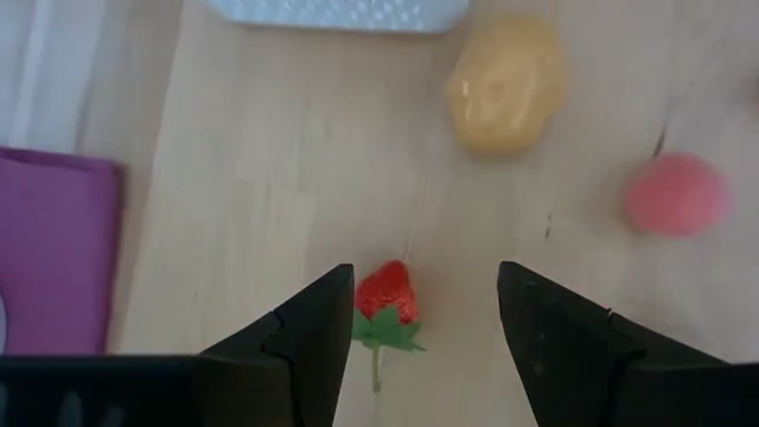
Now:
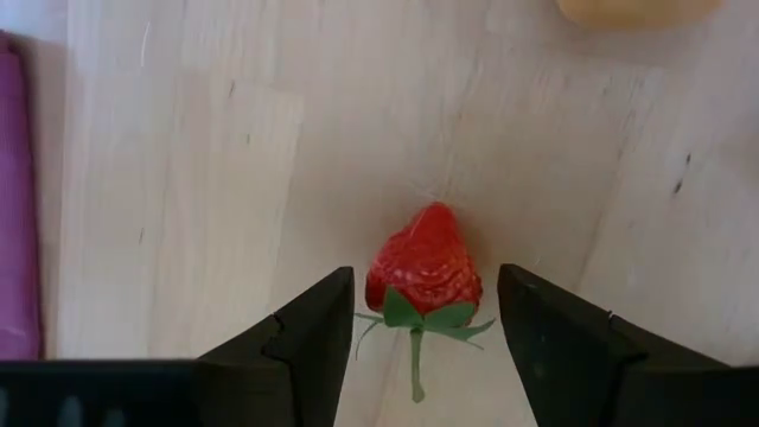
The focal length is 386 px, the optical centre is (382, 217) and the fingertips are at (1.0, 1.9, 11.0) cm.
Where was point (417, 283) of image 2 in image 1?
[379, 304]
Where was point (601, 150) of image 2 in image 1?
[499, 217]
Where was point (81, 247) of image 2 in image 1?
[144, 306]
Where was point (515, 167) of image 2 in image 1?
[449, 233]
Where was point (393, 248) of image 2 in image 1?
[365, 285]
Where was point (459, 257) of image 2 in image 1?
[406, 292]
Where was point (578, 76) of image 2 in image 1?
[479, 178]
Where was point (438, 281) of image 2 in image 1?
[393, 303]
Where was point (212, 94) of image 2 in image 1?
[254, 195]
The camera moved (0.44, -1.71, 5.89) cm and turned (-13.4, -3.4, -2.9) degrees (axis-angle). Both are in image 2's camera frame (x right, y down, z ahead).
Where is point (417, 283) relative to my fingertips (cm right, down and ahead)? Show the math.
In image 1: (379, 304)
Lens distortion: small
With the camera's turn undone = (379, 304) rotated by (13.4, 3.4, 2.9) degrees = (400, 213)
Disparity in y = 213 - 283 = -70 px
Pixels from centre = 213 - 217 = -4 px
Depth = (focal length * move down - pixels from centre * move ahead) / disparity = (386 * (-1.71) - (-4) * 5.89) / (-70) = (-660.06 - (-23.56)) / (-70) = -636.5 / (-70) = 9.1 cm
Right of the camera = (x - centre x) * depth / focal length = (417 - 382) * 9.1 / 386 = 0.8 cm
Down from the camera = (y - centre y) * depth / focal length = (283 - 217) * 9.1 / 386 = 1.6 cm
From the fingertips = (right, down, depth) - fingertips = (0.8, 1.6, 9.1) - (1.0, 1.9, 11.0) = (-0.2, -0.3, -1.9) cm
Between the fingers? yes
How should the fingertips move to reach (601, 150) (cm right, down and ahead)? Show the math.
In image 1: (499, 217)
Lens distortion: small
With the camera's turn undone = (499, 217) rotated by (13.4, 3.4, 2.9) degrees = (530, 131)
Disparity in x = 530 - 601 = -71 px
Pixels from centre = 530 - 382 = 148 px
Depth = (focal length * move right - pixels from centre * move ahead) / disparity = (386 * 0.44 - 148 * 5.89) / (-71) = (169.84 - 871.72) / (-71) = -701.88 / (-71) = 9.9 cm
Right of the camera = (x - centre x) * depth / focal length = (601 - 382) * 9.9 / 386 = 5.6 cm
Down from the camera = (y - centre y) * depth / focal length = (150 - 217) * 9.9 / 386 = -1.7 cm
From the fingertips = (right, down, depth) - fingertips = (5.6, -1.7, 9.9) - (1.0, 1.9, 11.0) = (4.6, -3.6, -1.1) cm
Between the fingers? no
